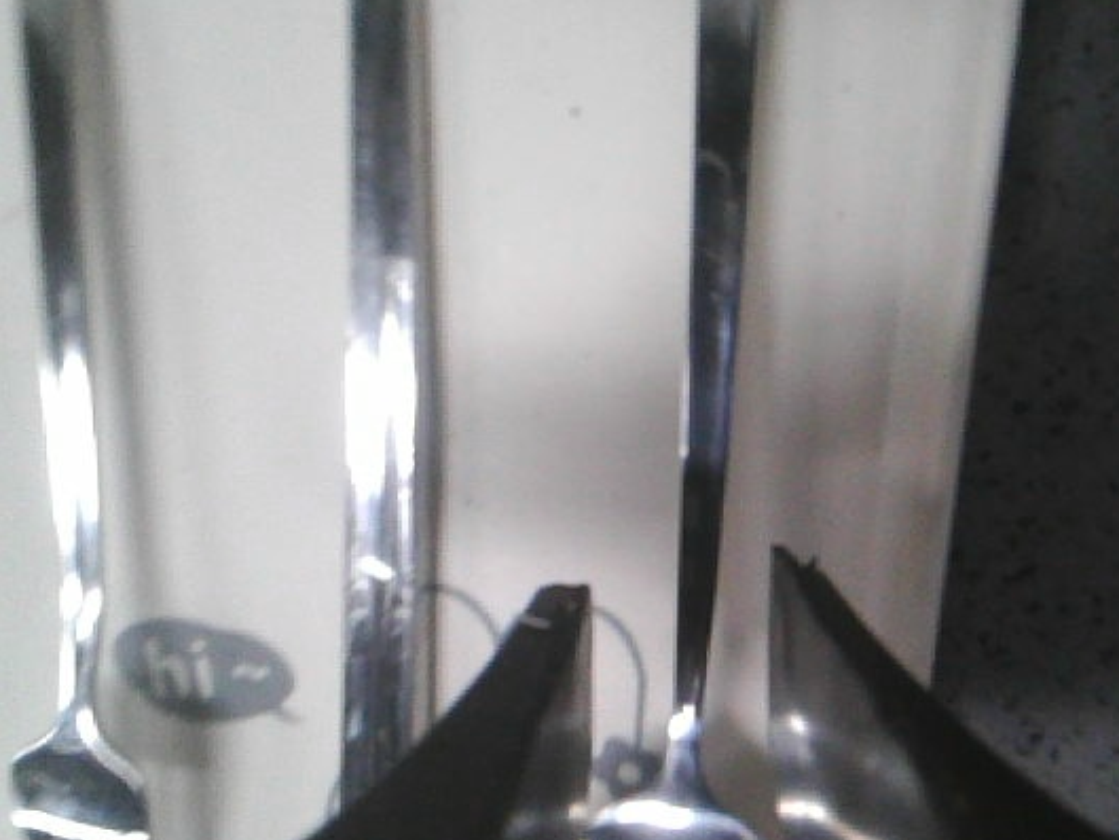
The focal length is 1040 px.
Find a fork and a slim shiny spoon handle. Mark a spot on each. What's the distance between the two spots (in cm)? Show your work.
Fork: at (77, 790), depth ≈ 16.3 cm
Slim shiny spoon handle: at (388, 377), depth ≈ 15.2 cm
Offset in the image plane ≈ 8.2 cm
Depth offset = 16.3 − 15.2 = 1.1 cm
Straight-line distance = √(offset in the image plane² + depth offset²) = √(8.2² + 1.1²) = 8.3 cm
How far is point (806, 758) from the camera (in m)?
0.095
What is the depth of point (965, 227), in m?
0.126
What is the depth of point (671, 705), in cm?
15.6
